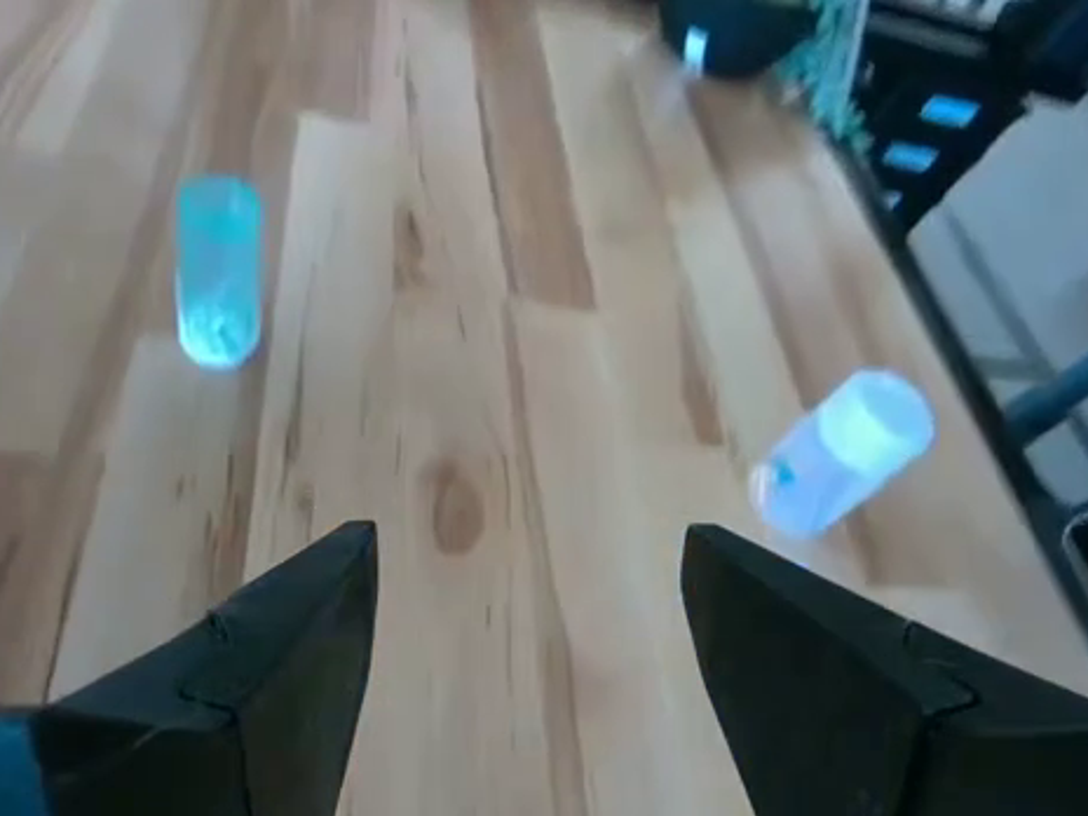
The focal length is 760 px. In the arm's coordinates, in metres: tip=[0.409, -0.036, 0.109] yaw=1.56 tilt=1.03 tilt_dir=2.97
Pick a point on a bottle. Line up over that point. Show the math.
Bottle: pixel (850, 446)
Going straight down, the gripper lands at: (405, 765)
Error right in the image: about 0.130 m
Error up in the image: about 0.092 m
Image right, in the arm's axes = (cos(yaw), sin(yaw)) = (cos(1.56), sin(1.56)) = (0.011, 1.000)
Image up, in the arm's axes = (-sin(yaw), cos(yaw)) = (-1.000, 0.011)
Move = error right * image right + error up * image up = 0.130 * (0.011, 1.000) + 0.092 * (-1.000, 0.011) = (-0.091, 0.131) m
New position = tip + move = (0.409, -0.036) + (-0.091, 0.131) = (0.318, 0.095) m
Length of the move = sqrt((-0.091)^2 + 0.131^2) = 0.160 m
Lined up before moving (within 0.02 m)? 0.160 >= 0.02, so no
